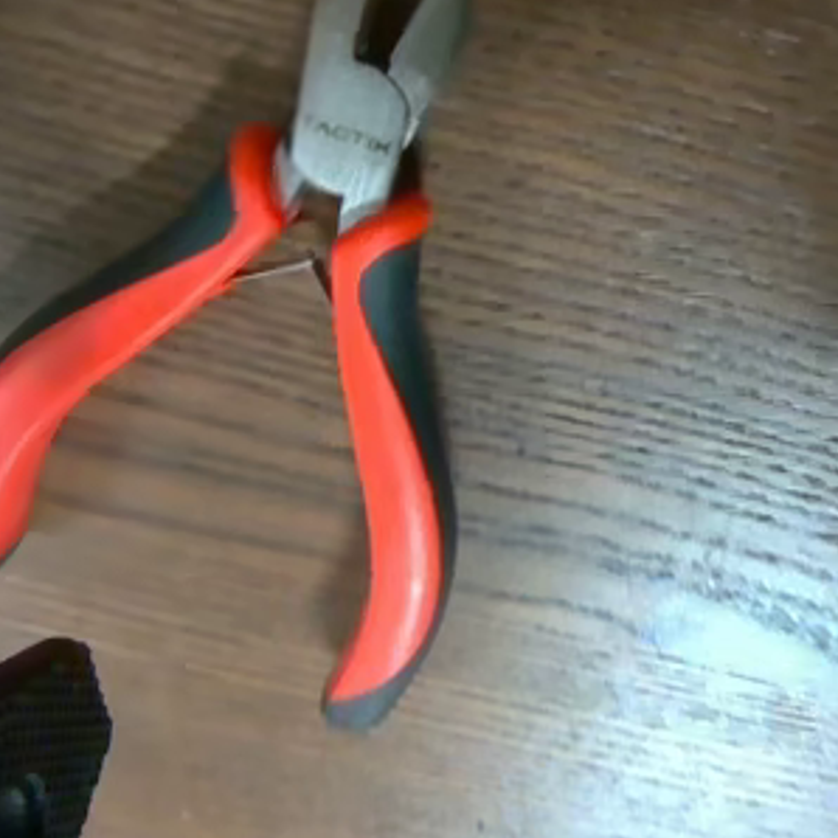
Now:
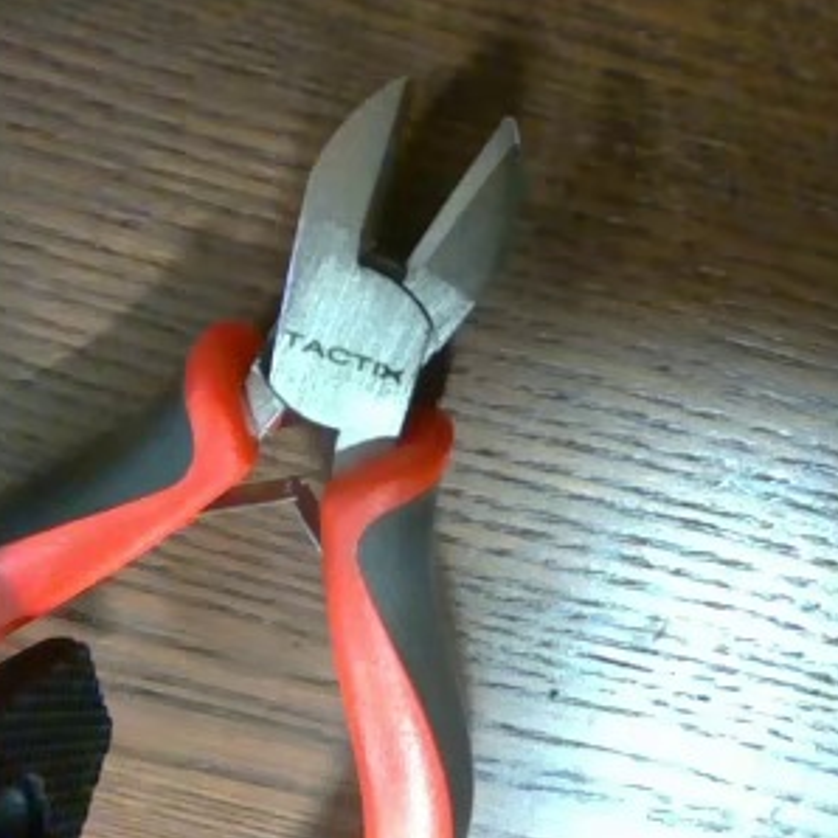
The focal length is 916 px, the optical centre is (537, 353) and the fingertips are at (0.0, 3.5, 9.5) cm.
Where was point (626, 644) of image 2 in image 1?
[578, 402]
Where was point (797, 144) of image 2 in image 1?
out of view
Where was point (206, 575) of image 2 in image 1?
[240, 355]
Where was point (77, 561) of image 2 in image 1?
[143, 319]
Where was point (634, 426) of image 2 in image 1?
[570, 206]
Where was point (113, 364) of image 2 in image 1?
[169, 175]
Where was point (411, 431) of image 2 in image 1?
[398, 196]
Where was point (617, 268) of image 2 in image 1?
[548, 74]
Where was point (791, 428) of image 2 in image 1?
[691, 204]
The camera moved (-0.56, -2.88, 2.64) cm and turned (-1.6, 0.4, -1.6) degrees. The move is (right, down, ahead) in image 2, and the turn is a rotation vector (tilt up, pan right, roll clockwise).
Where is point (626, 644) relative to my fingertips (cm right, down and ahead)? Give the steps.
Match in image 1: (578, 402)
Lens distortion: small
With the camera's turn undone = (578, 402) rotated by (1.6, -0.4, 1.6) degrees = (571, 377)
Shift in y = 377 - 644 = -267 px
Pixels from centre = 377 - 353 = 24 px
Depth = (focal length × move down - pixels from centre × move ahead) / shift = (916 × (-2.88) - 24 × 2.64) / (-267) = (-2638.08 - 63.36) / (-267) = -2701.44 / (-267) = 10.1 cm
Right of the camera = (x - centre x) × depth / focal length = (626 - 537) × 10.1 / 916 = 1.0 cm
Down from the camera = (y - centre y) × depth / focal length = (644 - 353) × 10.1 / 916 = 3.2 cm
From the fingertips = (right, down, depth) - fingertips = (1.0, 3.2, 10.1) - (0.0, 3.5, 9.5) = (1.0, -0.3, 0.6) cm
If I closed now, would that point be between the fingertips? maybe
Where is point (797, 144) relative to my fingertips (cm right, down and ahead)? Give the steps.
Match in image 1: out of view, so can't triangulate
Depth by eye ≈ 7.7 cm
Right of the camera = (x - centre x) × depth / focal length = (797 - 537) × 7.7 / 916 = 2.2 cm
Down from the camera = (y - centre y) × depth / focal length = (144 - 353) × 7.7 / 916 = -1.8 cm
From the fingertips = (right, down, depth) - fingertips = (2.2, -1.8, 7.7) - (0.0, 3.5, 9.5) = (2.2, -5.3, -1.8) cm
If I closed now, would that point be between the fingertips? no
